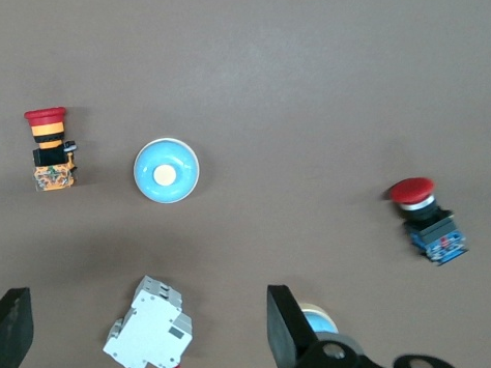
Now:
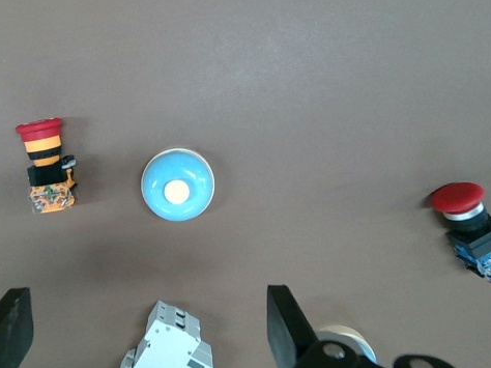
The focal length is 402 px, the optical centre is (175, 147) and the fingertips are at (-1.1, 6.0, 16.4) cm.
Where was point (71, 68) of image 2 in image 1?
[76, 64]
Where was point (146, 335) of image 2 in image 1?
[133, 303]
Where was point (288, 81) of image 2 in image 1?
[267, 82]
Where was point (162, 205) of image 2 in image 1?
[151, 187]
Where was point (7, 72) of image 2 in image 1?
[18, 64]
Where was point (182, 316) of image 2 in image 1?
[166, 289]
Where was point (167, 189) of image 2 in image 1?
[156, 173]
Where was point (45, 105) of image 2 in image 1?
[51, 95]
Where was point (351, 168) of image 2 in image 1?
[321, 162]
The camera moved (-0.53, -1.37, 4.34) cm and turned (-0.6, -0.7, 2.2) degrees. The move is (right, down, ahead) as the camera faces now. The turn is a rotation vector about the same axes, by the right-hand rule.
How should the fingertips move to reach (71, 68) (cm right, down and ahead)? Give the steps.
Same point in image 1: (76, 64)
Lens distortion: small
Without the rotation = (76, 64) rotated by (0.6, 0.7, -2.2) degrees = (78, 64)
Shift in x = 78 - 71 = 7 px, too small to triangulate
Depth by eye: about 35.2 cm
Right of the camera = (x - centre x) * depth / focal length = (71 - 175) * 35.2 / 402 = -9.1 cm
Down from the camera = (y - centre y) * depth / focal length = (68 - 147) * 35.2 / 402 = -6.9 cm
Offset = (right, down, depth) - fingertips = (-9.1, -6.9, 35.2) - (-1.1, 6.0, 16.4) = (-8.0, -12.9, 18.8) cm
If I closed now, would that point be between the fingertips? no
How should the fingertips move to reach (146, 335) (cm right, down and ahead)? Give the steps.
Same point in image 1: (133, 303)
Lens distortion: small
Without the rotation = (133, 303) rotated by (0.6, 0.7, -2.2) degrees = (144, 299)
Shift in y = 299 - 335 = -36 px
Pixels from centre = 299 - 147 = 152 px
Depth = (focal length * move down - pixels from centre * move ahead) / shift = (402 * (-1.37) - 152 * 4.34) / (-36) = (-550.74 - 659.68) / (-36) = -1210.42 / (-36) = 33.6 cm
Right of the camera = (x - centre x) * depth / focal length = (146 - 175) * 33.6 / 402 = -2.4 cm
Down from the camera = (y - centre y) * depth / focal length = (335 - 147) * 33.6 / 402 = 15.7 cm
Offset = (right, down, depth) - fingertips = (-2.4, 15.7, 33.6) - (-1.1, 6.0, 16.4) = (-1.3, 9.7, 17.2) cm
If I closed now, would that point be between the fingertips? no
